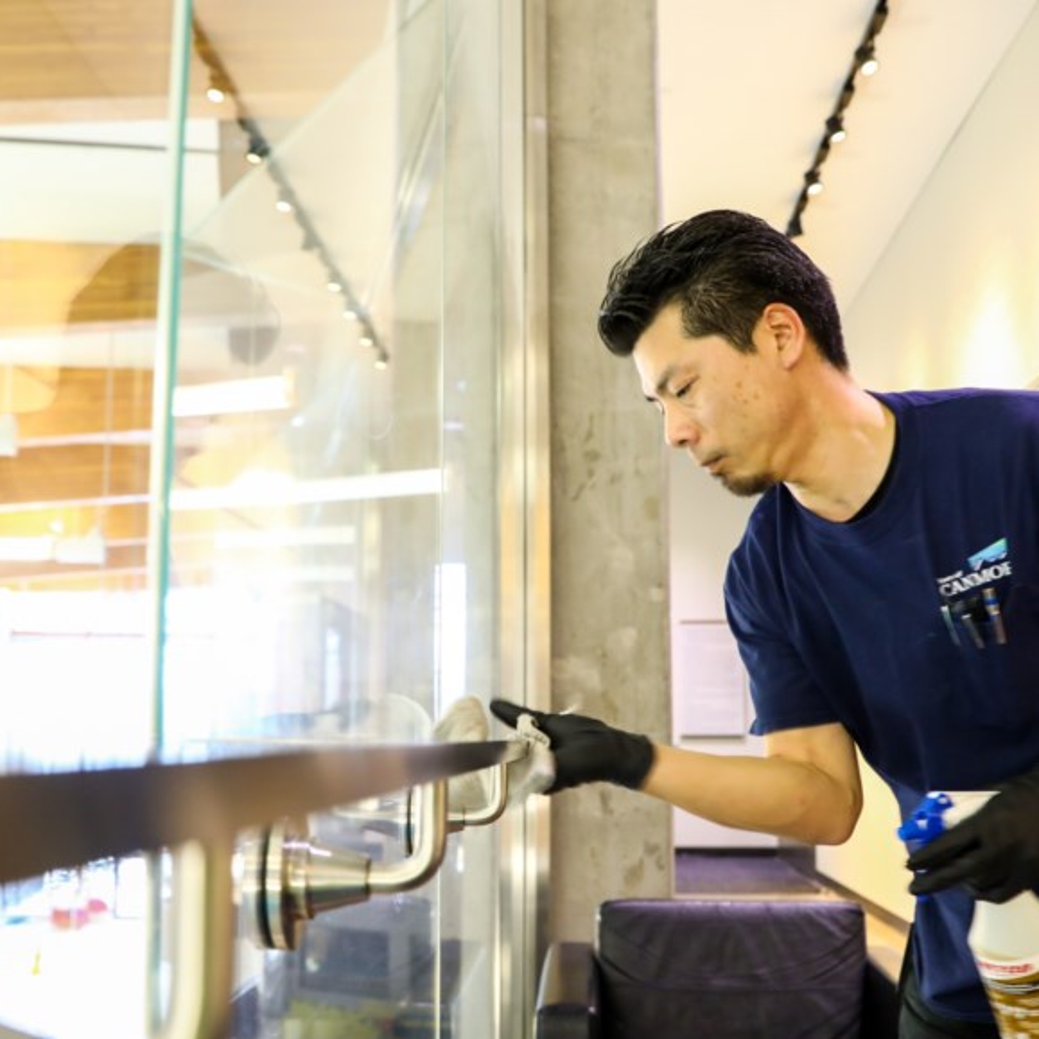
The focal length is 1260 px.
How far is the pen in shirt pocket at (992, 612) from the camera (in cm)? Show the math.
Opposite edges: (987, 588), (1000, 644)
Physical size ≈ 6.4 cm
Apparent size = √((1000 − 987)² + (644 − 588)²) = 57 px
Depth = focal length × physical size / apparent size = 1260 × 6.4 / 57 = 141.5 cm
